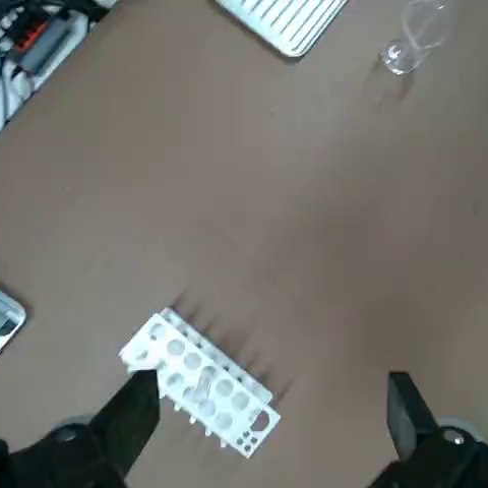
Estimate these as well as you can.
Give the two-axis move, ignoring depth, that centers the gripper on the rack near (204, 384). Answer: Adjust 12.0 cm left and 17.6 cm down.
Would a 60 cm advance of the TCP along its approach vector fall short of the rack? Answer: no
